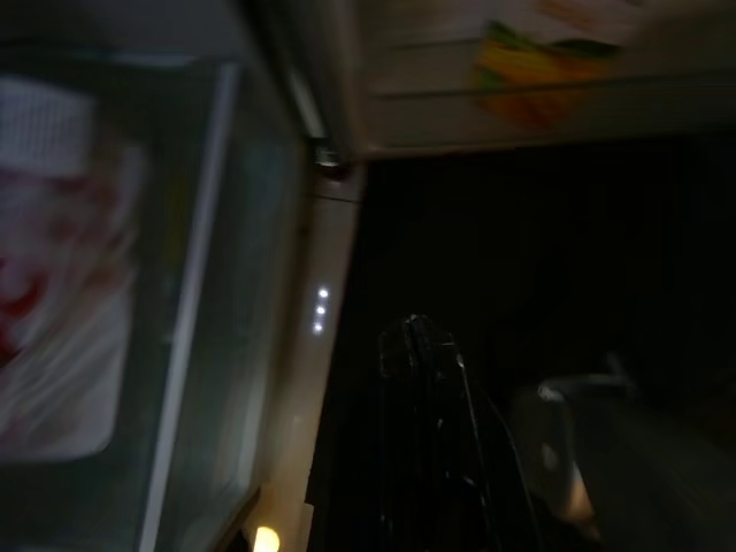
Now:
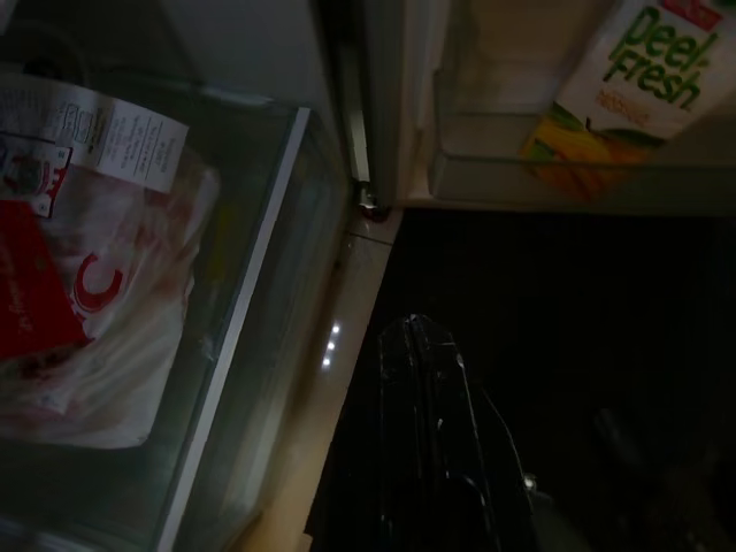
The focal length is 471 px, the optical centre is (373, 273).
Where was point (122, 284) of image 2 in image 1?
[46, 284]
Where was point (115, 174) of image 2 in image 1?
[10, 163]
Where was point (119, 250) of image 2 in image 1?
[34, 248]
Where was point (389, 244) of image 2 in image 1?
[356, 202]
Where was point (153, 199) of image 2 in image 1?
[63, 187]
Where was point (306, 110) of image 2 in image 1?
[232, 68]
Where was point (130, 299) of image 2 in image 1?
[59, 300]
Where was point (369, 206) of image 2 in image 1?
[329, 164]
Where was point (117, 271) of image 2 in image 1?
[39, 271]
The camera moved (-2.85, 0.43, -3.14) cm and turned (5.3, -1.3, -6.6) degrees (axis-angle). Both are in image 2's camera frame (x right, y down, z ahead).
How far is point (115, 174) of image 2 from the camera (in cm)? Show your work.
Match in image 1: (10, 163)
Lens distortion: small
Corrected for the turn = (10, 163) rotated by (-5.3, 1.3, 6.6) degrees = (46, 171)
Disparity in x = 46 - 115 = -69 px
Pixels from centre = 46 - 373 = -327 px
Depth = (focal length × move right - pixels from centre × move ahead) / disparity = (471 × (-2.85) - (-327) × (-3.14)) / (-69) = (-1342.35 - 1026.78) / (-69) = -2369.13 / (-69) = 34.3 cm
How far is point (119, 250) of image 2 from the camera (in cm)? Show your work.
Match in image 1: (34, 248)
Lens distortion: small
Corrected for the turn = (34, 248) rotated by (-5.3, 1.3, 6.6) degrees = (54, 254)
Disparity in x = 54 - 119 = -65 px
Pixels from centre = 54 - 373 = -319 px
Depth = (focal length × move right - pixels from centre × move ahead) / disparity = (471 × (-2.85) - (-319) × (-3.14)) / (-65) = (-1342.35 - 1001.66) / (-65) = -2344.01 / (-65) = 36.1 cm
